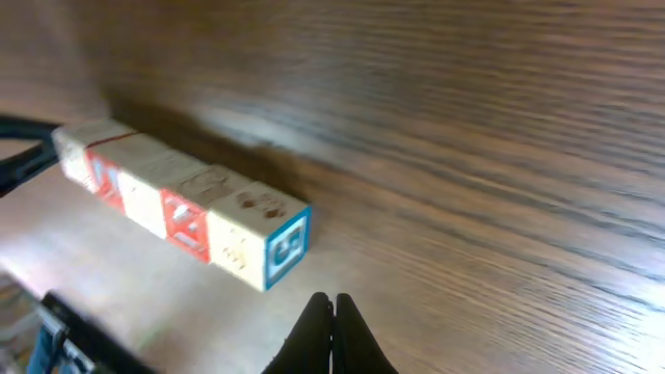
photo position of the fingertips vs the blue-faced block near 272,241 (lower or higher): lower
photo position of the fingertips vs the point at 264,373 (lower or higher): higher
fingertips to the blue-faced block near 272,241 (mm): 42
